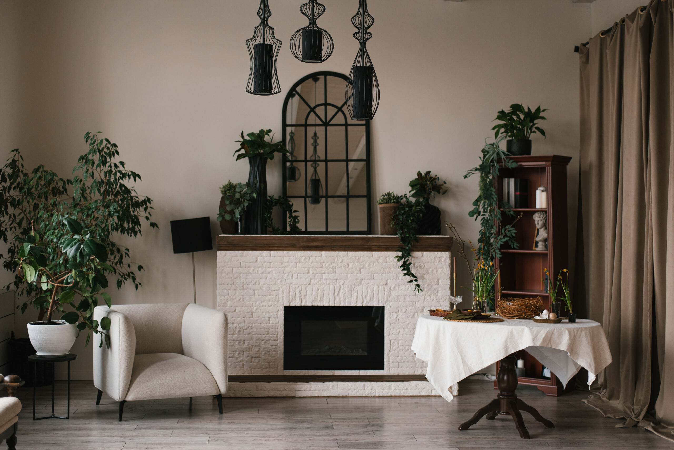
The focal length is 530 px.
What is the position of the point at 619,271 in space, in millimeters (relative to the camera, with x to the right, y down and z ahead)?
(2069, 338, 3893)

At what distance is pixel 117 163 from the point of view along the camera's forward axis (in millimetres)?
4555

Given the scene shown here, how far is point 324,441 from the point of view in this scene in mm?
3174

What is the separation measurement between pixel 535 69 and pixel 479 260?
5.92 ft

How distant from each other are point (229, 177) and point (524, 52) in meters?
2.85

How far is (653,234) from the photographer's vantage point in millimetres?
3504

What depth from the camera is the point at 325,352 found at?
14.3 ft

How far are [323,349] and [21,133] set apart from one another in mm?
3156

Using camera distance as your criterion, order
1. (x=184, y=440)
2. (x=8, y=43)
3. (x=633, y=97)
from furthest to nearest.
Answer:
1. (x=8, y=43)
2. (x=633, y=97)
3. (x=184, y=440)

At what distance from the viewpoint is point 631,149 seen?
12.3ft

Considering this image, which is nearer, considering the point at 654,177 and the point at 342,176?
the point at 654,177

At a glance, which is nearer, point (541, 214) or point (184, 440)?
point (184, 440)

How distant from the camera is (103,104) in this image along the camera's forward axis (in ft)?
15.1

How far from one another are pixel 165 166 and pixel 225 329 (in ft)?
5.71

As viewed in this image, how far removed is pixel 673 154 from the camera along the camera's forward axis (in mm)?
3350

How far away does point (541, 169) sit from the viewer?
14.8 feet

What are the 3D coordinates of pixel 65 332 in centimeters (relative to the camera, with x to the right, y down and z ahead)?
(-180, 71, 352)

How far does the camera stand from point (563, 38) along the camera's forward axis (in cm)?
475

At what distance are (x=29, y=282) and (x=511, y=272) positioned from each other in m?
3.80

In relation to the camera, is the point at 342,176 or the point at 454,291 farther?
the point at 342,176

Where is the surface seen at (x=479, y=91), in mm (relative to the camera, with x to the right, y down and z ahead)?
(1271, -1192, 4730)

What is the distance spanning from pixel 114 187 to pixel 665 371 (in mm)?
4118

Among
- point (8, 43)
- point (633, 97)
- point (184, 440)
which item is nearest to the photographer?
point (184, 440)
